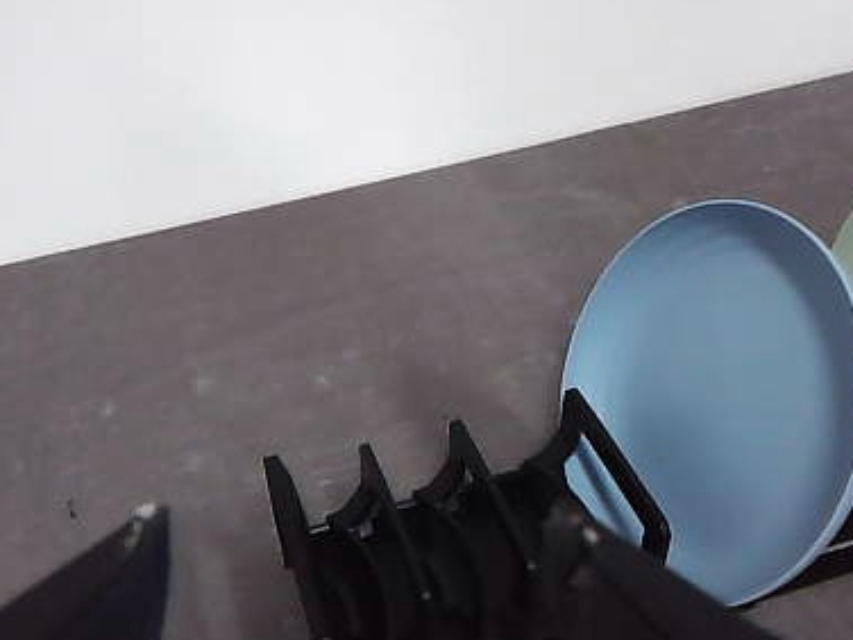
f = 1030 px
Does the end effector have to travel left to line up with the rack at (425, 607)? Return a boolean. false
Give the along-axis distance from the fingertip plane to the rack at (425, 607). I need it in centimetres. 32.8 centimetres or so.
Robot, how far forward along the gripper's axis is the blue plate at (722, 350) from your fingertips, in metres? Around 0.383 metres to go.
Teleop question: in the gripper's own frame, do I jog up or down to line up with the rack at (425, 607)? It's down in the gripper's frame.
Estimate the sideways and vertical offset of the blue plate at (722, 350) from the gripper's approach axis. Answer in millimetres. Shift 188 millimetres right and 125 millimetres down.
